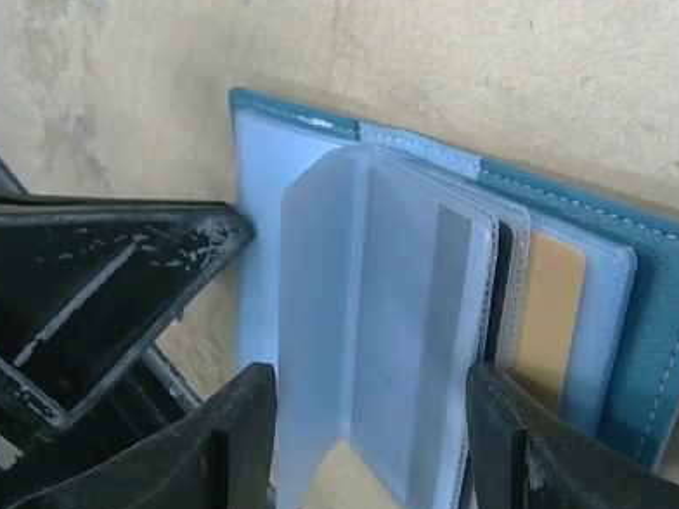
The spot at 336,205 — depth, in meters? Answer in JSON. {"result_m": 0.183}
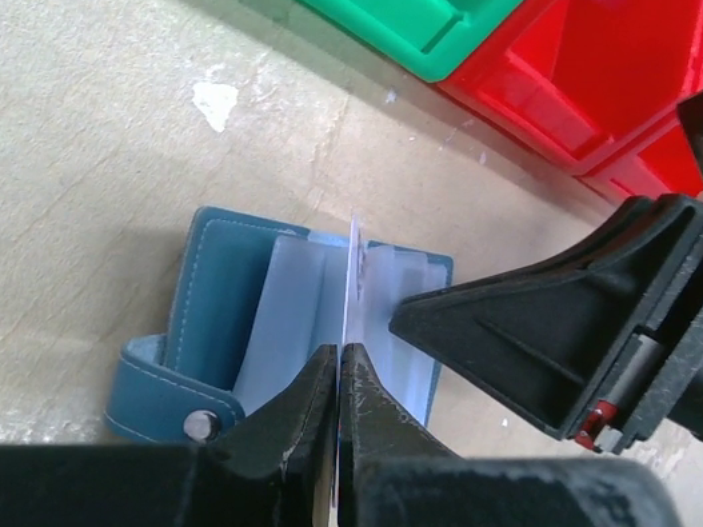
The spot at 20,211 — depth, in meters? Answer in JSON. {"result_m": 0.159}
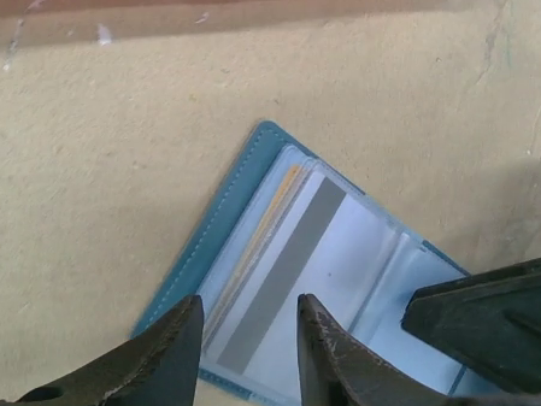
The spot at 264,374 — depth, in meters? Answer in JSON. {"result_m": 0.197}
